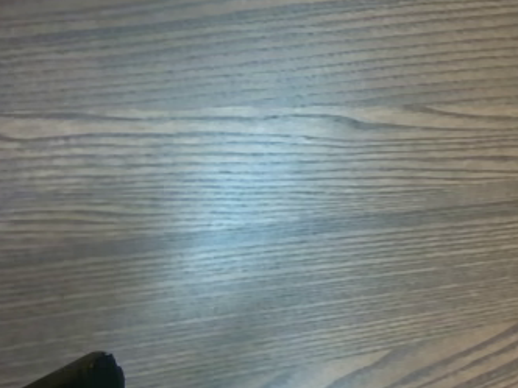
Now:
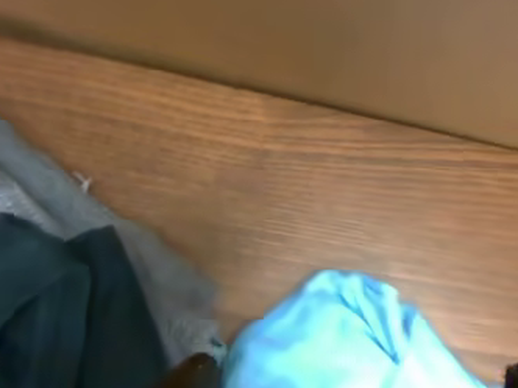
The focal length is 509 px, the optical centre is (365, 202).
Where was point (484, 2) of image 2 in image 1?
out of view
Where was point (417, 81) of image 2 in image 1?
out of view
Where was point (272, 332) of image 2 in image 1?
out of view
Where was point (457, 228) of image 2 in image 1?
out of view
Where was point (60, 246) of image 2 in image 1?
out of view
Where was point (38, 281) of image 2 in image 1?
out of view
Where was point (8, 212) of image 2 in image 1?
out of view
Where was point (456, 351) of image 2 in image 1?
out of view
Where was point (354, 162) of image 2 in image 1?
out of view
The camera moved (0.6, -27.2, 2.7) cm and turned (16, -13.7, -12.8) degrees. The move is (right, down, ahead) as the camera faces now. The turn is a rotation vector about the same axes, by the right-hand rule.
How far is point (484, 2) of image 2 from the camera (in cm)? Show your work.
Match in image 1: out of view, so can't triangulate
Depth ~ 24.0 cm
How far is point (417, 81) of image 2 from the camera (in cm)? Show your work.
Match in image 1: out of view, so can't triangulate
Depth ~ 33.1 cm
